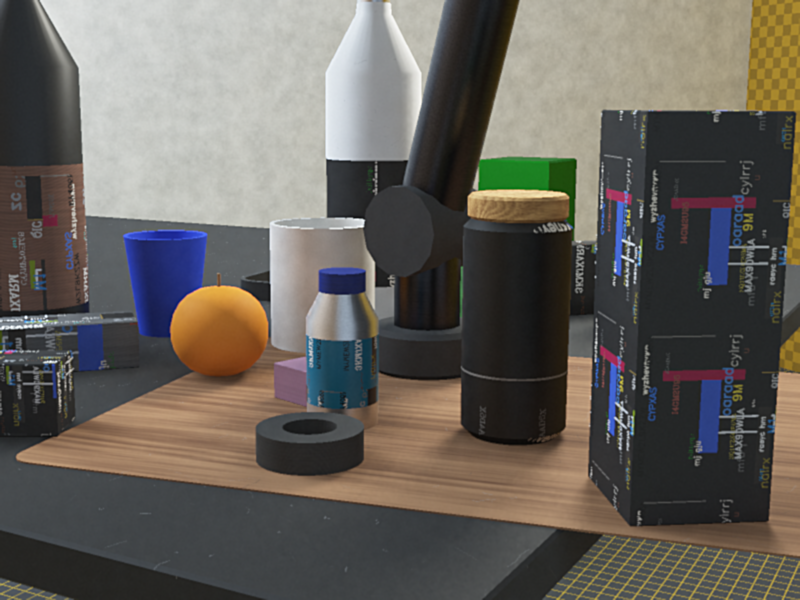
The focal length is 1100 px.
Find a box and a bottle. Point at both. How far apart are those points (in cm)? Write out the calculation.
Box: at (689, 312), depth: about 52.3 cm
Bottle: at (343, 347), depth: about 68.4 cm
Gap across the image: about 17.4 cm
Depth gap = 68.4 - 52.3 = 16.1 cm
Total distance = sqrt(gap across the image^2 + depth gap^2) = sqrt(17.4^2 + 16.1^2) = 23.7 cm
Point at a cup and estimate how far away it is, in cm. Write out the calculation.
Pixel: (163, 274)
Edges: (131, 283), (201, 283)
Size in pixels = 201 - 131 = 70 px
Real size: about 6.1 cm
Depth = focal length * real size / size in pixels = 1100 * 6.1 / 70 = 95.9 cm
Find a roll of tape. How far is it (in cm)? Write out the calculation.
Pixel: (309, 449)
Edges: (256, 444), (363, 444)
Size in pixels = 363 - 256 = 107 px
Real size: about 6.0 cm
Depth = focal length * real size / size in pixels = 1100 * 6.0 / 107 = 61.7 cm
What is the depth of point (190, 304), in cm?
81.1
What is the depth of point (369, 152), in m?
0.985
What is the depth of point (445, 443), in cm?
67.1
